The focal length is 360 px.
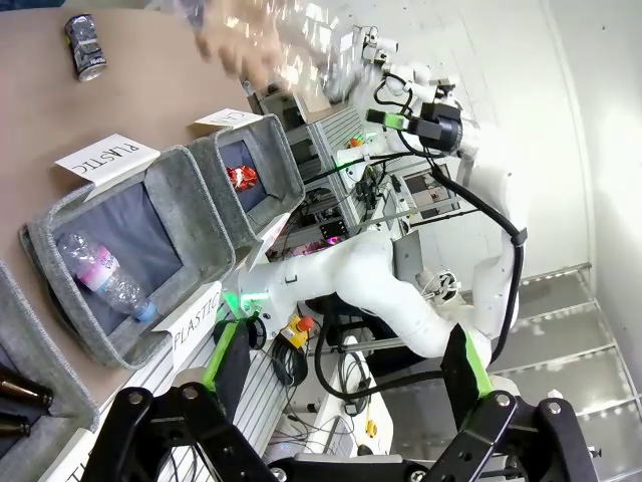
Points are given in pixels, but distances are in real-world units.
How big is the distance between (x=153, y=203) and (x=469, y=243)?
10.326 ft

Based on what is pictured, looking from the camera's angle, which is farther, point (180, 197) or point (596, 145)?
point (596, 145)

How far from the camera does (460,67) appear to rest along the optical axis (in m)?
2.44

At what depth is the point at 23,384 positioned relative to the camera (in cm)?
29.1

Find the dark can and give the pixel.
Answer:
[85,45]

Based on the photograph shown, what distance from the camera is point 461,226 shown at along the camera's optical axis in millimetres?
3102

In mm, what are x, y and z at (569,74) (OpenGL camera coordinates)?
(2053, 1394, -2164)

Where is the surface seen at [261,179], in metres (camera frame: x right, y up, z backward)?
(-0.115, 0.155, -0.792)

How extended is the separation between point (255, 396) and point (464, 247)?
9.378 ft

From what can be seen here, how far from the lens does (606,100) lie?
5.790ft

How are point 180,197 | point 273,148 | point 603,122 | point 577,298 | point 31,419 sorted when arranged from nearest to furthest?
point 31,419 → point 180,197 → point 273,148 → point 603,122 → point 577,298

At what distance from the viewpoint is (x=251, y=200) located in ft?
2.49

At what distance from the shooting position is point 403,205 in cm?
261.0

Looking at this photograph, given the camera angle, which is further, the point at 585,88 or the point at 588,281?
the point at 588,281

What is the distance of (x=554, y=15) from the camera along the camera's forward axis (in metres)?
1.95

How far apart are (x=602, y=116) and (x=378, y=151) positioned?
1.75 meters

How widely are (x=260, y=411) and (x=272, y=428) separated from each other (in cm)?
6.6

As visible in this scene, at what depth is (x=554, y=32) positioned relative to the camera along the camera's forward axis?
203.4 centimetres
